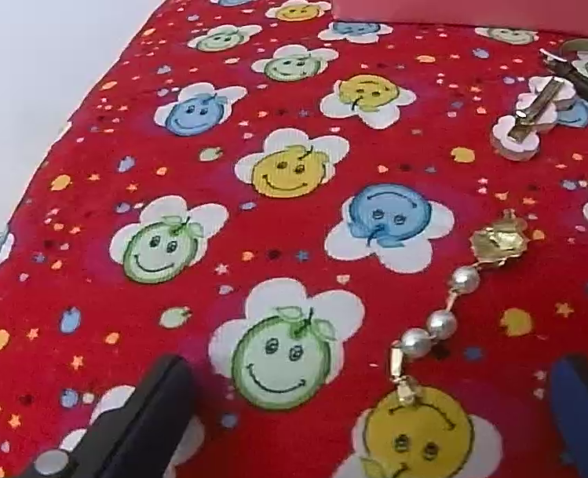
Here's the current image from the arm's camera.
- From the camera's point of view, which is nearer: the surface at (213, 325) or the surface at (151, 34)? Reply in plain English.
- The surface at (213, 325) is nearer.
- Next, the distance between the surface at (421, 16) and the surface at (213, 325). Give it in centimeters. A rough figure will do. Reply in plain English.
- Straight line: 20cm.
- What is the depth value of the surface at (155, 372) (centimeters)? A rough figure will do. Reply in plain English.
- About 11cm.
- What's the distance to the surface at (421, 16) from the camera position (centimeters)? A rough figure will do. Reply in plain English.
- It's roughly 24cm from the lens.
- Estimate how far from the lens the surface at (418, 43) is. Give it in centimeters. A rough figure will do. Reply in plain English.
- About 23cm from the camera.
